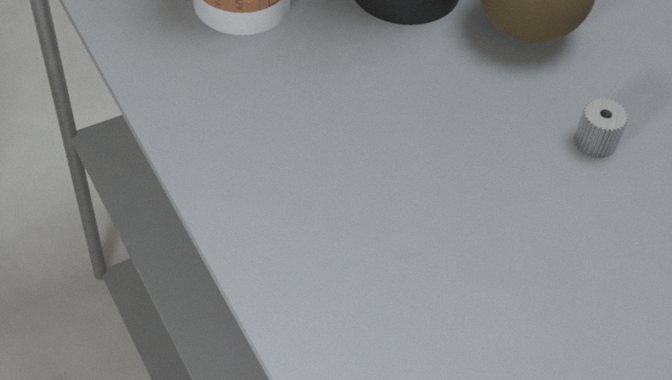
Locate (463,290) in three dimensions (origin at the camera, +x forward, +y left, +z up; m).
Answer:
(0.432, -0.054, -0.042)

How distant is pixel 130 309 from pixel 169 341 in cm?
4.3

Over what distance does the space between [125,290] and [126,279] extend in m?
0.010

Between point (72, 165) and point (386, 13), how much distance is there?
287 mm

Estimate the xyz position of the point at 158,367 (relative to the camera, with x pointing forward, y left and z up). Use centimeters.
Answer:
(77.3, 13.4, -13.4)

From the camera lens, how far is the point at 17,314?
801mm

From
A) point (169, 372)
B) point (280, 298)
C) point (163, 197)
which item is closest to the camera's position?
point (280, 298)

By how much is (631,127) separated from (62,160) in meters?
0.556

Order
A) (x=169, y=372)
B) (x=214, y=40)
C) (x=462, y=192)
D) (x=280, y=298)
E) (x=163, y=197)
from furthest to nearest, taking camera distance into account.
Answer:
(x=169, y=372) → (x=163, y=197) → (x=214, y=40) → (x=462, y=192) → (x=280, y=298)

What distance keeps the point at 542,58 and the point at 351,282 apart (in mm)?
169

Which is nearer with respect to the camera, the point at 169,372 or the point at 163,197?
the point at 163,197

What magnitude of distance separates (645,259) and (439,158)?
0.102 meters

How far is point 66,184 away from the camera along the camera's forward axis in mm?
882

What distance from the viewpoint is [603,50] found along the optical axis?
52.6cm

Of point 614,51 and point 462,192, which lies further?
point 614,51

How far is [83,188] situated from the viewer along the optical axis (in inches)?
28.80

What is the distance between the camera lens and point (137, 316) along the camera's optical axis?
0.799 meters

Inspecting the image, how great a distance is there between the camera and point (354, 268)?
435 mm

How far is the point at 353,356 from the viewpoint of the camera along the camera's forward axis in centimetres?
40.9

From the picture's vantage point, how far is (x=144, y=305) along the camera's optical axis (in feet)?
2.643

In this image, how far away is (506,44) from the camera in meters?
0.525

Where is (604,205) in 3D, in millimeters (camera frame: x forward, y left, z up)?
(464, -121, -7)

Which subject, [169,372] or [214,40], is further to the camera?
[169,372]
